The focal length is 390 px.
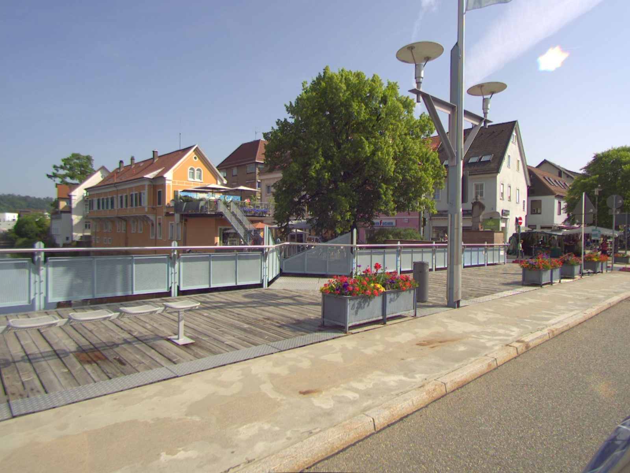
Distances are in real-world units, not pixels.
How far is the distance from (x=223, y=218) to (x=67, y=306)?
32843mm

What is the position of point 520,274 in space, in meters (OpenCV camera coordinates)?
(7.25, 1.29, 13.77)

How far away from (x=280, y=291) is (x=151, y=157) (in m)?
51.9

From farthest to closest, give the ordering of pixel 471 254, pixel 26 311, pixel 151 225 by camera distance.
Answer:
pixel 151 225 → pixel 471 254 → pixel 26 311

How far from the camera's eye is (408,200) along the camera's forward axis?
25.7 metres

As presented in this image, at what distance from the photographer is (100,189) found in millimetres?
58519

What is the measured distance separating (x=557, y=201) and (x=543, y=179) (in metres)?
2.93

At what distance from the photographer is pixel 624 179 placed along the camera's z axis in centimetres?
3330

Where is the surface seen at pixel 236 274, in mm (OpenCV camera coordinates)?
(-1798, 842, 9002)

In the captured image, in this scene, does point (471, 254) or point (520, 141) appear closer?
point (471, 254)

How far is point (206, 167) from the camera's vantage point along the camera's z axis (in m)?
49.6

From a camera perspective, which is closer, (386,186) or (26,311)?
(26,311)

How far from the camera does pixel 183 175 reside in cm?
4740

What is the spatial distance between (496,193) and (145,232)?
40835 mm

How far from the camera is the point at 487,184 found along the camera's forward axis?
36999mm

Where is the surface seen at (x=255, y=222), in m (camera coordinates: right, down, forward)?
(-5.77, -1.28, 38.12)

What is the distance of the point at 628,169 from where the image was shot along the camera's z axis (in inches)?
1310

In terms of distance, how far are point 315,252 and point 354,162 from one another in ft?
53.3

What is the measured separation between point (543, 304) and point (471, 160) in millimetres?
34381

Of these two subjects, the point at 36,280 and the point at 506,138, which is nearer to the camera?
the point at 36,280

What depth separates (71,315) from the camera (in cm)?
7406

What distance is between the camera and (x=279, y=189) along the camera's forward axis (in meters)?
26.4

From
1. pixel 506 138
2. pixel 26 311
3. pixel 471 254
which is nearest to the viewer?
pixel 26 311
